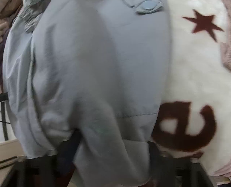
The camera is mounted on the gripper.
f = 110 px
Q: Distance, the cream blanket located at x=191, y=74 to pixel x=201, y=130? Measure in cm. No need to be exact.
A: Roughly 6 cm.
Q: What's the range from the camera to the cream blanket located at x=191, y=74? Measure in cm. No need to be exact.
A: Roughly 10 cm.
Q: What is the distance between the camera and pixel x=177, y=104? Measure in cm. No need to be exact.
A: Roughly 10 cm.
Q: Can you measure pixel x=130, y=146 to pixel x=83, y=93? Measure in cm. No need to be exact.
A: Roughly 6 cm.
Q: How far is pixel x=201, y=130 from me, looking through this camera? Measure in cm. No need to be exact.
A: Roughly 9 cm.
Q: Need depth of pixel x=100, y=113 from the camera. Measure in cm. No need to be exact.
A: Roughly 9 cm.
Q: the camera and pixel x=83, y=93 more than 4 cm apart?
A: Yep.
